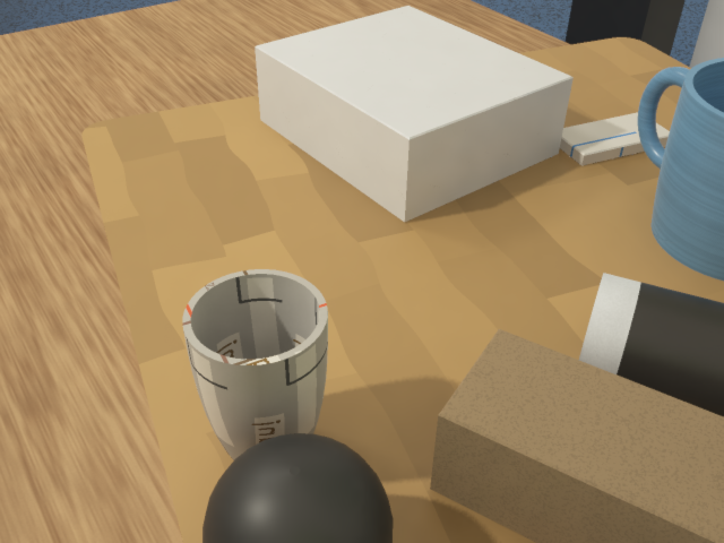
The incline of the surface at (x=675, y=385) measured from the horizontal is 81°.
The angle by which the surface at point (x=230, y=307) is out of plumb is 1°.
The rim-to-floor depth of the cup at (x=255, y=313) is 2.6 inches.
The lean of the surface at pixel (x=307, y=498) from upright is 70°.
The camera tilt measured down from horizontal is 38°.
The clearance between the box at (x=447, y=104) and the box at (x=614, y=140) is 0.2 inches.
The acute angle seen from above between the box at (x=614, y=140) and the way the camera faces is 66°.
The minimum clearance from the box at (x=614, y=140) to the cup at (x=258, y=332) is 10.1 inches.
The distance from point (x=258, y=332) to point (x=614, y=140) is 11.6 inches.
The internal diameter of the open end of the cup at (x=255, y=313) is 1.7 inches.
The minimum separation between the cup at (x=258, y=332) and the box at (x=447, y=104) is 5.6 inches.
